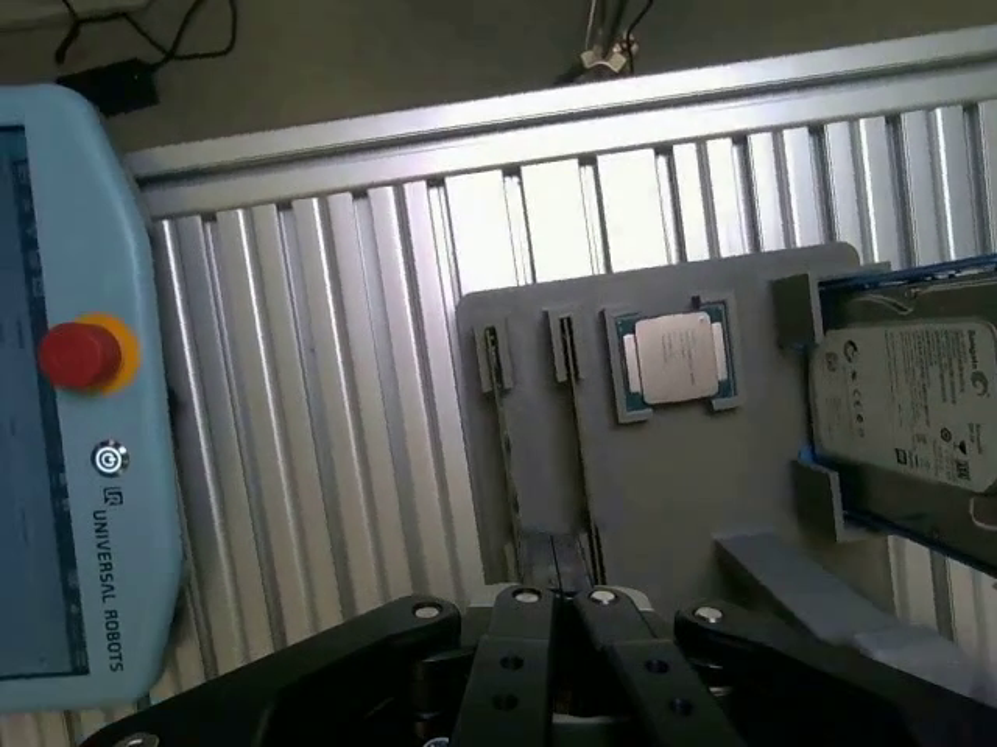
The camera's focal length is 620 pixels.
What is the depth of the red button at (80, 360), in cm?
26.3
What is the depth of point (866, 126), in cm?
31.5
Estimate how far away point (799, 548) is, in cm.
31.8
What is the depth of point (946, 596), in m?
0.327
